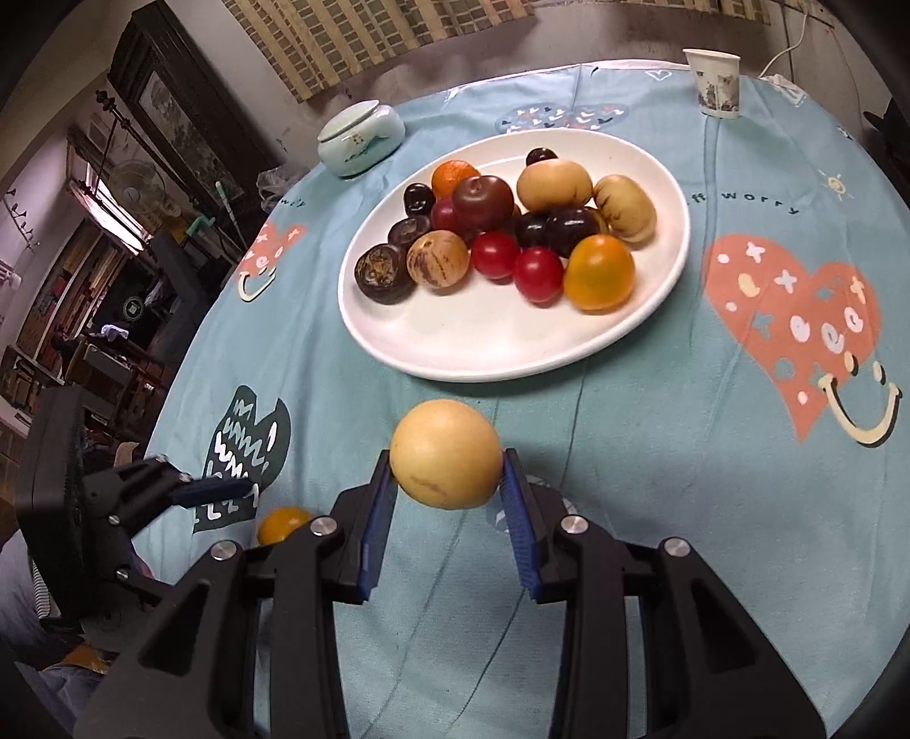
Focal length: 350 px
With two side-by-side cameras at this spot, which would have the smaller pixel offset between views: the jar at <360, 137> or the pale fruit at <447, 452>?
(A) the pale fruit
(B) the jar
(B)
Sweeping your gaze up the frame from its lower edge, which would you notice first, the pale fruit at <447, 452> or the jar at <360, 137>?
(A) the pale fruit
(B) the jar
(A)
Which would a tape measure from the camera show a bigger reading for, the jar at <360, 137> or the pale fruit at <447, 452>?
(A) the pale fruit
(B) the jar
(B)
